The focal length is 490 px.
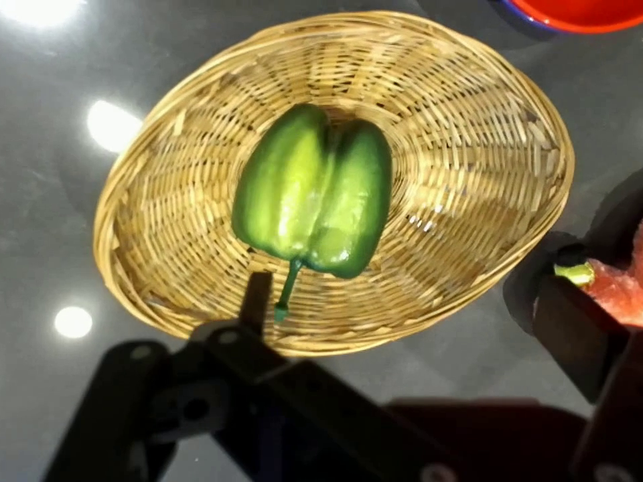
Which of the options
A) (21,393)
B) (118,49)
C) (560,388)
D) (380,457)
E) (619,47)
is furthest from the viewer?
(560,388)

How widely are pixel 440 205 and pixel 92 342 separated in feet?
0.806

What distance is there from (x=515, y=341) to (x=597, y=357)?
272 millimetres

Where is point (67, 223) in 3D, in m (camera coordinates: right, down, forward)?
(-0.154, -0.010, 0.297)

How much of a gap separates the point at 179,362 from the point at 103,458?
3.4 cm

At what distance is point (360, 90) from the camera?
279mm

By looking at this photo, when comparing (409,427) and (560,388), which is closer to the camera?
(409,427)

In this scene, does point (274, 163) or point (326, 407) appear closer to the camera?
point (326, 407)

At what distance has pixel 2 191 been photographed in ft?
0.931

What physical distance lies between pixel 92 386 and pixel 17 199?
0.785 feet

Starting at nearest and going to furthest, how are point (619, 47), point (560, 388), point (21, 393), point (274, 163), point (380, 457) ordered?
point (380, 457)
point (274, 163)
point (619, 47)
point (21, 393)
point (560, 388)

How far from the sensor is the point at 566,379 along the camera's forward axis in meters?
0.405

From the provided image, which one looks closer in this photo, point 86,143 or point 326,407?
point 326,407

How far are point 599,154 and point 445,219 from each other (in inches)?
4.82

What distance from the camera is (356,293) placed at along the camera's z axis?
0.307 meters

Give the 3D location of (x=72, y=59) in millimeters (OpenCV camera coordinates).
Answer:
(-134, -98, 264)

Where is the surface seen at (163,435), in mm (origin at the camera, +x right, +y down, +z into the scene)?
(-35, 43, 108)

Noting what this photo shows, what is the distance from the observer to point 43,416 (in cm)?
34.5

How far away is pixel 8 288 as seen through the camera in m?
0.306

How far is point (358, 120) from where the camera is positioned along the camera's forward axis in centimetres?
24.5

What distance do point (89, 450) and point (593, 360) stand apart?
121mm

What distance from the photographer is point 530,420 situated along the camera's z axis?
92 mm

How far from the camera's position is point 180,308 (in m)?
0.266
